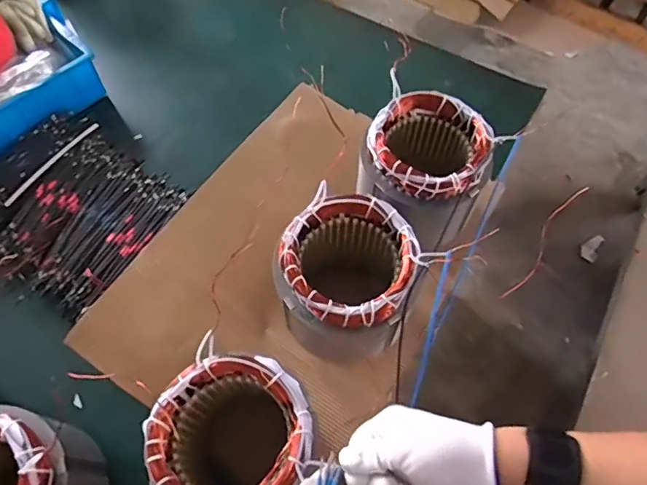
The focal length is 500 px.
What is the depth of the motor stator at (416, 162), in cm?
61.2
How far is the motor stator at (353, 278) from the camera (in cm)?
56.2
